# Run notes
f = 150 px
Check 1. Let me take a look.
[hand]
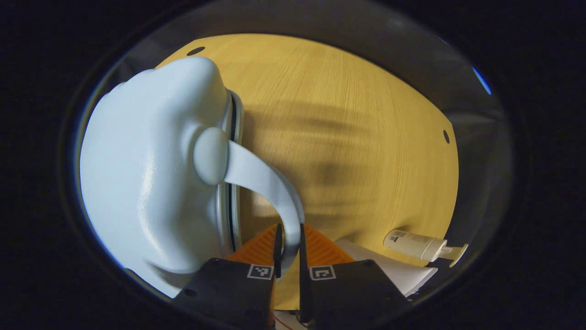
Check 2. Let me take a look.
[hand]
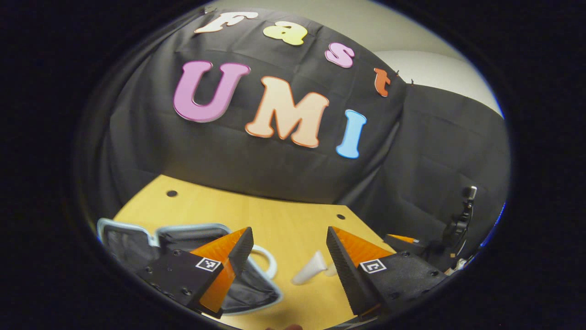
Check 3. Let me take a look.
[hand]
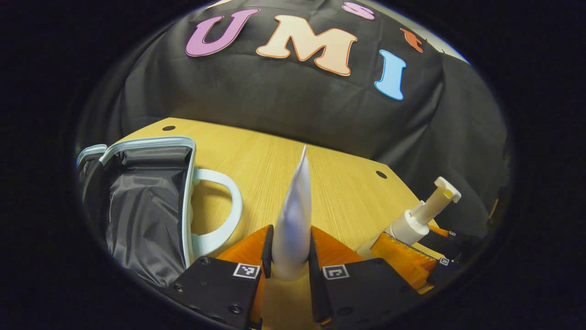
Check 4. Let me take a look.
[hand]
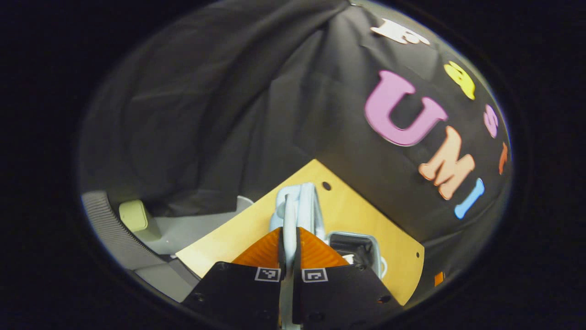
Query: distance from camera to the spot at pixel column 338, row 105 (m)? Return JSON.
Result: {"answer_m": 0.564}
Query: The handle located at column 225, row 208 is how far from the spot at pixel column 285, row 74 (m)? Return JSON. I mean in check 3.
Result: {"answer_m": 0.490}
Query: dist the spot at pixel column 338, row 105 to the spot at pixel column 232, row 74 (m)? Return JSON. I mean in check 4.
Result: {"answer_m": 0.463}
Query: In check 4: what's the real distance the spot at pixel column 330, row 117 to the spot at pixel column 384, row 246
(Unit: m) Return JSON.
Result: {"answer_m": 0.724}
